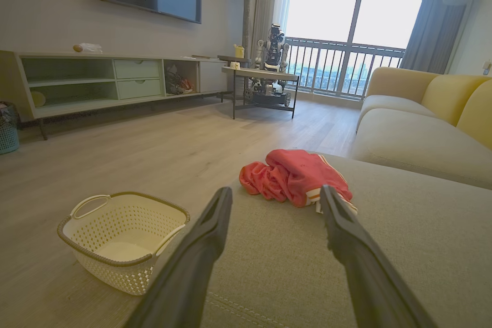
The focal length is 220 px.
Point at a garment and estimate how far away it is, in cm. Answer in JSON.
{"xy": [291, 179], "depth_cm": 35.2}
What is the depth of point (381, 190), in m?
0.420
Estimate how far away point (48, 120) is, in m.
1.622
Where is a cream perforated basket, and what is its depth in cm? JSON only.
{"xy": [117, 236], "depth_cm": 72.2}
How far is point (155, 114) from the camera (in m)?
2.138
